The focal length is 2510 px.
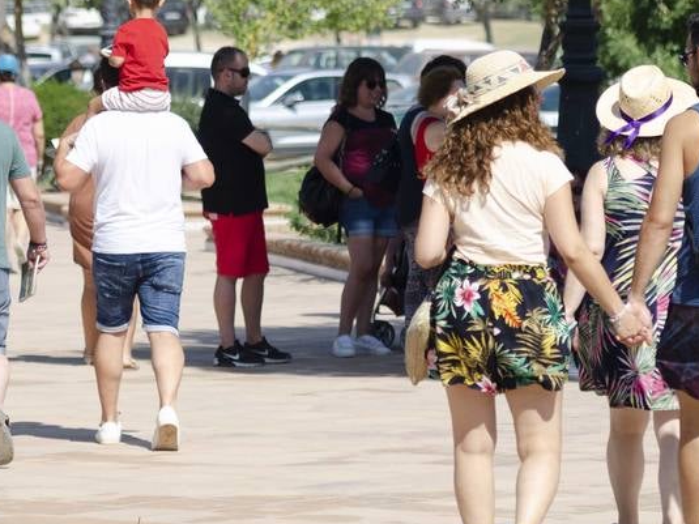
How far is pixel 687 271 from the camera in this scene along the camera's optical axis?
302 inches

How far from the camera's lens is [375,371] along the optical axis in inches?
555

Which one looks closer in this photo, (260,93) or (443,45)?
(260,93)

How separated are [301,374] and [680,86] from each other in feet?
19.0

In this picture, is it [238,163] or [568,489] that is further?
[238,163]

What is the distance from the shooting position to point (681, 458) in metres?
7.94

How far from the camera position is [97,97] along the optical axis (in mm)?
12472

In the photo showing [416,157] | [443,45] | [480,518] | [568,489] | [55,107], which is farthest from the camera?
[443,45]

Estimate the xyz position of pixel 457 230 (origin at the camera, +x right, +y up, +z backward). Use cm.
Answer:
(33, 10, -769)

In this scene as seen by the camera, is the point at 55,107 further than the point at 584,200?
Yes

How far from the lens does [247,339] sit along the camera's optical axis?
14.6m

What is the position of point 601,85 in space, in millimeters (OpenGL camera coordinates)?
(1413, 988, -14052)

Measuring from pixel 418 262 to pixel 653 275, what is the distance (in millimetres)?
818

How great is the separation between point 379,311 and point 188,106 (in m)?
15.5

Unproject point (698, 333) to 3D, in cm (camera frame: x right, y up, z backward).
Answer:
(106, -22, -763)

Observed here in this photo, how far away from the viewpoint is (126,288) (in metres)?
11.1

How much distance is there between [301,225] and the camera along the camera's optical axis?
23680mm

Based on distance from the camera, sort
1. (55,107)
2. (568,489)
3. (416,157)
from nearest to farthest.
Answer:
(568,489), (416,157), (55,107)

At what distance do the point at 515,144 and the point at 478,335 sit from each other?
0.59 m

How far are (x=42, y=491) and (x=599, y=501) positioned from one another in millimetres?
2187

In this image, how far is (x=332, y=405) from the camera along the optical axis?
41.4 ft

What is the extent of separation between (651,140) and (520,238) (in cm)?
92

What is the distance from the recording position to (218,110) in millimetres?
14047
